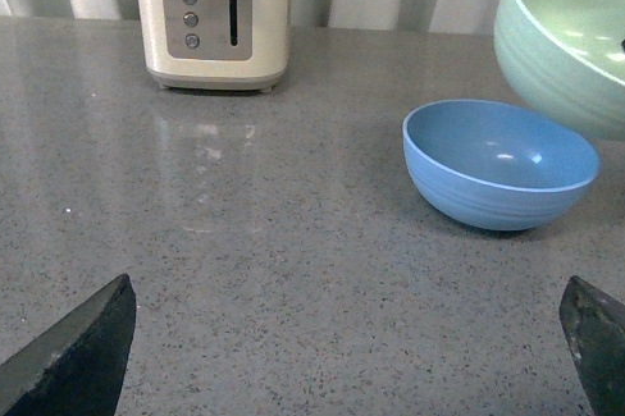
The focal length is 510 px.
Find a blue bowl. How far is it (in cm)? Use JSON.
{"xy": [493, 165], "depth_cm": 41.0}
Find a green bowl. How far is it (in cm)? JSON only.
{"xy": [568, 13], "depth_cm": 35.9}
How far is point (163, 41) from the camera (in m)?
0.506
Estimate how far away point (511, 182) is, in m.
0.397
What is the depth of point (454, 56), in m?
0.693
